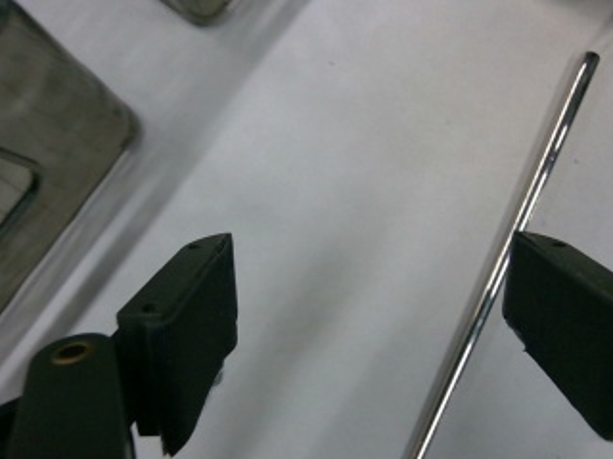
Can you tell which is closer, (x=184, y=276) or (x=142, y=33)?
(x=184, y=276)

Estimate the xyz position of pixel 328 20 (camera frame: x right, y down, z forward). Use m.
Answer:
(0.010, -0.088, 0.175)

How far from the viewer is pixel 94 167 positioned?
0.519ft

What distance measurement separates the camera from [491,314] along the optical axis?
158 mm

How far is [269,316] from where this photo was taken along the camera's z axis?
16.2cm

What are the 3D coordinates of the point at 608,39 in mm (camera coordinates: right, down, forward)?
(130, -82, 168)

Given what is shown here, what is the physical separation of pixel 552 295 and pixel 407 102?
110 millimetres

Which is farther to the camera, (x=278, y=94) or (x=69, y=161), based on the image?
(x=278, y=94)

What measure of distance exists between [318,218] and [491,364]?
0.288 ft

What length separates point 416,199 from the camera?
6.46 inches

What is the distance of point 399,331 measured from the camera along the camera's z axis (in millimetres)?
159

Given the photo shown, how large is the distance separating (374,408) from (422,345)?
30mm

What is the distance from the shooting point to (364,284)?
161 millimetres

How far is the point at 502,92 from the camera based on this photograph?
16.7 cm

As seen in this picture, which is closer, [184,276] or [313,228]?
[184,276]

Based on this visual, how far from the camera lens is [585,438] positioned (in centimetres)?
15.0

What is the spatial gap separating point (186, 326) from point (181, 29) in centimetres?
14.8

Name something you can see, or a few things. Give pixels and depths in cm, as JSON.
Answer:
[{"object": "metal rod", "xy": [518, 220], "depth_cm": 16.1}]
